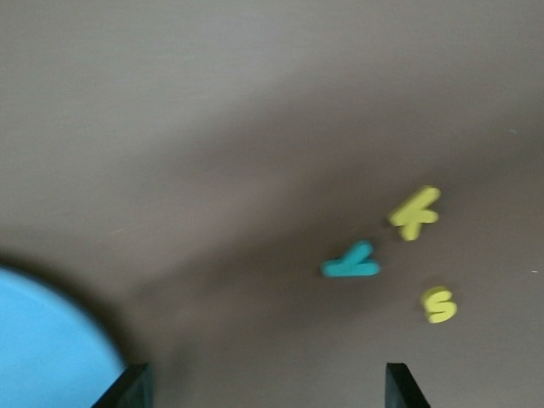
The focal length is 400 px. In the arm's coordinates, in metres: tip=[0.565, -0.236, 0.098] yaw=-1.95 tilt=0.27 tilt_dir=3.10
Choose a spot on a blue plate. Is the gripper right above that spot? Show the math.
Blue plate: at (40, 361)
Going straight down, the gripper lands at: (264, 263)
Offset right in the image: about -0.150 m
Offset up in the image: about -0.055 m
Image right, in the arm's axes = (cos(yaw), sin(yaw)) = (cos(-1.95), sin(-1.95)) = (-0.370, -0.929)
Image up, in the arm's axes = (-sin(yaw), cos(yaw)) = (0.929, -0.370)
Move = offset right * image right + offset up * image up = -0.150 * (-0.370, -0.929) + (-0.055) * (0.929, -0.370) = (0.004, 0.160) m
New position = tip + move = (0.565, -0.236) + (0.004, 0.160) = (0.569, -0.076) m
Length of the move = sqrt(0.004^2 + 0.160^2) = 0.160 m
Lined up (within 0.02 m)? 0.160 >= 0.02, so no
